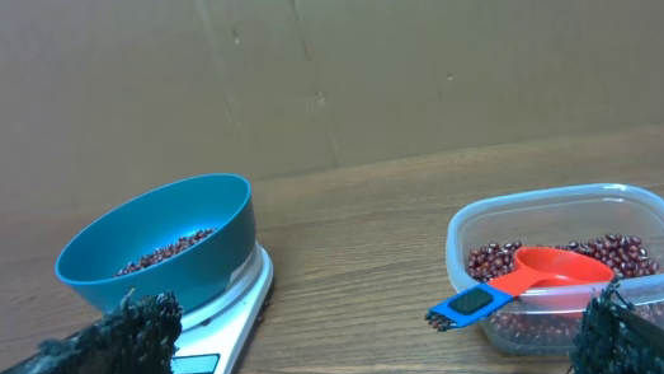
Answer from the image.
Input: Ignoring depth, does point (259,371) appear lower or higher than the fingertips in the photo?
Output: Lower
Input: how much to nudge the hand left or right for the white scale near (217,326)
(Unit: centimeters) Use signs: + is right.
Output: -14.1
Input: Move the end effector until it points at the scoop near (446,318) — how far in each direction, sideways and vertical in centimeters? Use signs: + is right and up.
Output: [+3.2, -8.7]
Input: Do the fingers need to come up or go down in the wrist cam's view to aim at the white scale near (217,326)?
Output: down
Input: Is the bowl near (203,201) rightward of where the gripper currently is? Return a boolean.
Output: False
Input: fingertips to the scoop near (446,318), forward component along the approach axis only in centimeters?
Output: 8.8
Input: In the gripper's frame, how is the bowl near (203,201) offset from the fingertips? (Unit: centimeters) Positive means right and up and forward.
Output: [-19.7, -15.0, +31.8]
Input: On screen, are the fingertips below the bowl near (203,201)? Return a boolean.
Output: True
